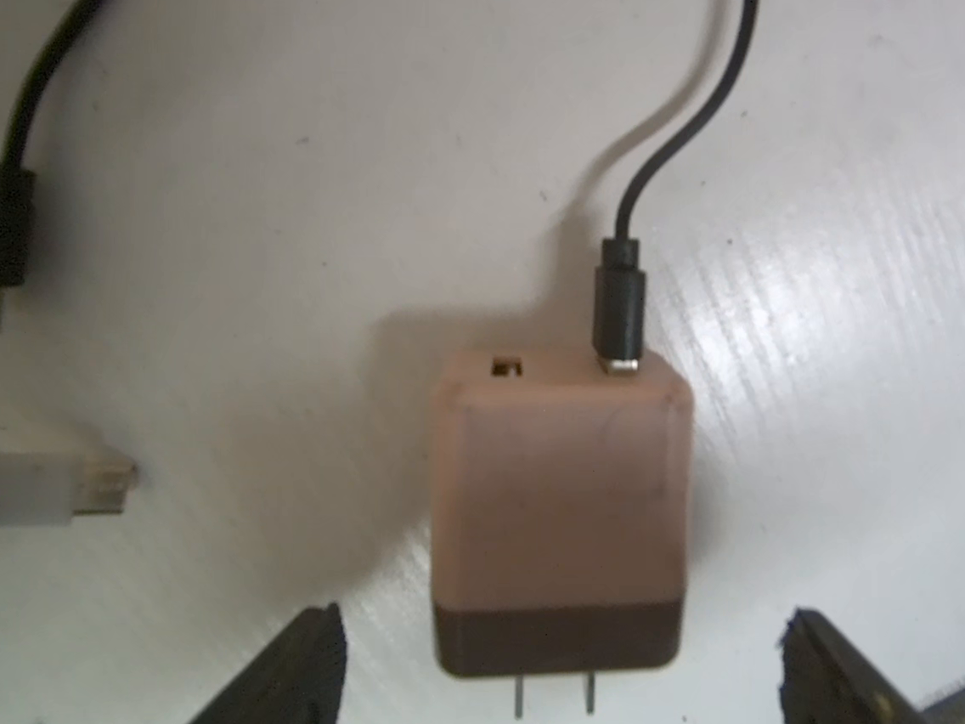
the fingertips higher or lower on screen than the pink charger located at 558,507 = Lower.
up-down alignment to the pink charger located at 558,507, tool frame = 1 inch up.
